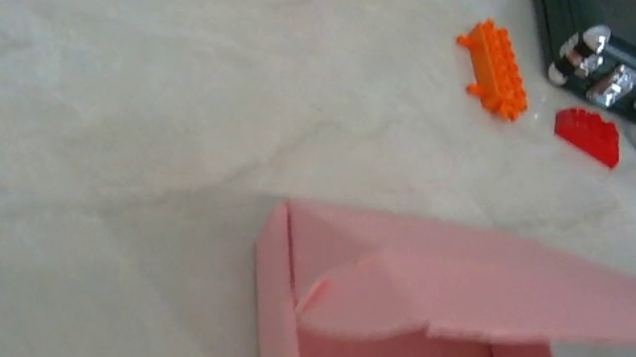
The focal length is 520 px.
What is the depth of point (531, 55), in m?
0.52
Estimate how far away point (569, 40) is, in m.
0.48
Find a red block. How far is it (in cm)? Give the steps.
Pixel: (583, 128)
Edges: (558, 112), (619, 151)
Size in pixels = sqrt((619 - 558)^2 + (151 - 112)^2) = 72 px
True size: about 6.2 cm
Distance from the camera = focal length * true size / size in pixels = 520 * 6.2 / 72 = 44.8 cm
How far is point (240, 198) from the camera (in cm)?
30.7
